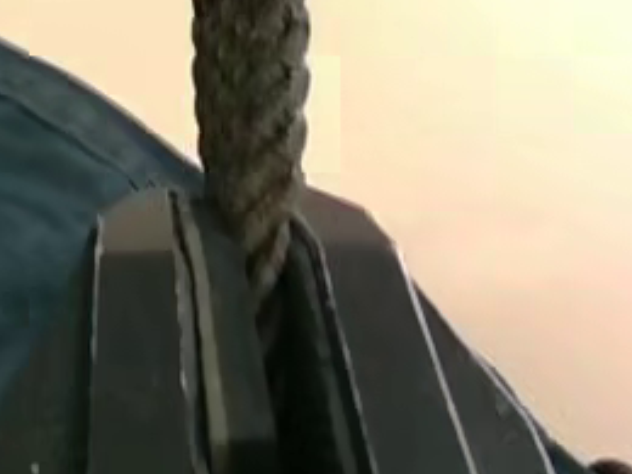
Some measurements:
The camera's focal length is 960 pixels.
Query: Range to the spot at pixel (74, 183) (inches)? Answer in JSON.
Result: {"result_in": 10.1}
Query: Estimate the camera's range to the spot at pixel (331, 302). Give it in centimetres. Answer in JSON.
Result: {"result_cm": 7.1}
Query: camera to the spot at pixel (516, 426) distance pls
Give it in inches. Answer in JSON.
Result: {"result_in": 2.7}
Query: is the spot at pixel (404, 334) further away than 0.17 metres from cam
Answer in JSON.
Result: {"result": false}
